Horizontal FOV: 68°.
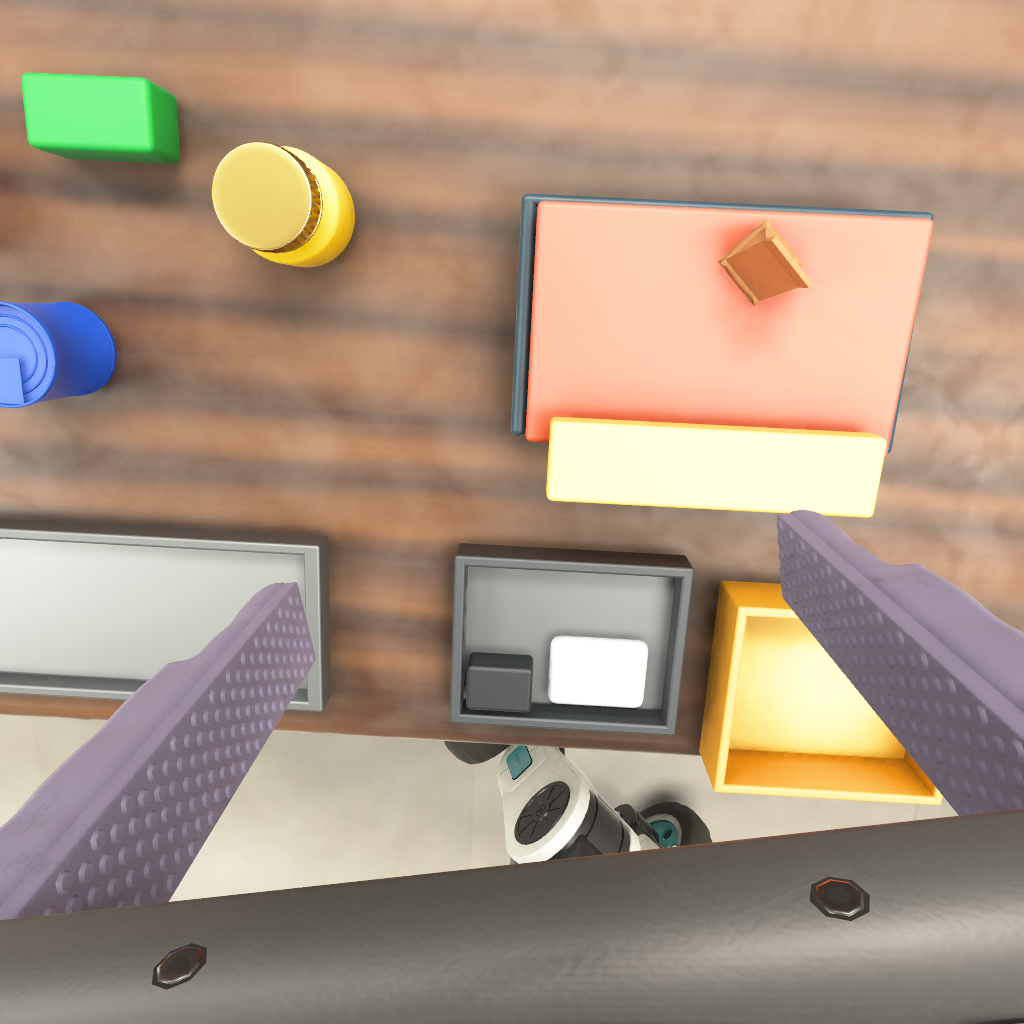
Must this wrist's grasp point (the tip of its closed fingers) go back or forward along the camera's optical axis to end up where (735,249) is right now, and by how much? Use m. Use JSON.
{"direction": "forward", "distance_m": 0.148}

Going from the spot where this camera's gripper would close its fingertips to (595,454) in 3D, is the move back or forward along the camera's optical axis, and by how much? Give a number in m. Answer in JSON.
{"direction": "forward", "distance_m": 0.160}

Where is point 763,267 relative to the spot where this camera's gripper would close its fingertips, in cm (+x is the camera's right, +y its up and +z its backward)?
(10.4, 12.9, -13.0)

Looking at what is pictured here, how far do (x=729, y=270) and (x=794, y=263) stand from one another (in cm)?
4.8

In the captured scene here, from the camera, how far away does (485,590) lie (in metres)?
0.47

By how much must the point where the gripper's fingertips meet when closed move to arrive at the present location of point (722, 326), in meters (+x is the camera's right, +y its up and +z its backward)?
(0.095, 0.111, -0.162)

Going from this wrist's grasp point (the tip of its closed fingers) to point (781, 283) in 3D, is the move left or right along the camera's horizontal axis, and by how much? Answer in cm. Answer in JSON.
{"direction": "right", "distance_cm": 11.2}

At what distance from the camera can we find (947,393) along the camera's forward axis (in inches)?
17.23

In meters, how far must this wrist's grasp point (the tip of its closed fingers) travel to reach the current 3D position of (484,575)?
0.26

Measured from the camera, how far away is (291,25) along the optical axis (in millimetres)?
399

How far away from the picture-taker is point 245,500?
0.47 metres

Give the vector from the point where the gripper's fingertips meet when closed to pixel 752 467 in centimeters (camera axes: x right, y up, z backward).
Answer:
(10.8, 4.2, -15.9)

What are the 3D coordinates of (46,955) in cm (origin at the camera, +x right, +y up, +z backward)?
(-4.4, -4.2, -7.3)

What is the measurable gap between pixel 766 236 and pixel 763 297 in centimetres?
3.5

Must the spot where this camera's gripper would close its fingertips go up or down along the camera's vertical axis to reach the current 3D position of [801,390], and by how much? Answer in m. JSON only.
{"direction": "up", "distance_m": 0.081}

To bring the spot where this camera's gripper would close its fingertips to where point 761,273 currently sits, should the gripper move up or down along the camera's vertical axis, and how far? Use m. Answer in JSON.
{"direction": "up", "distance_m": 0.128}

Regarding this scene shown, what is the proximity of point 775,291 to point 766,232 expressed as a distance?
0.03m

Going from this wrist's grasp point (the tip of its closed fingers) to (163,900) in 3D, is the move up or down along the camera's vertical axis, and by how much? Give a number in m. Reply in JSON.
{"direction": "down", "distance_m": 0.044}

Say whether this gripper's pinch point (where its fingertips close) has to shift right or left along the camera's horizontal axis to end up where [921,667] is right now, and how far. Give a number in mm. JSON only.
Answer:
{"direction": "right", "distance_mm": 59}

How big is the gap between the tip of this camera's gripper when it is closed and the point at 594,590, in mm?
265
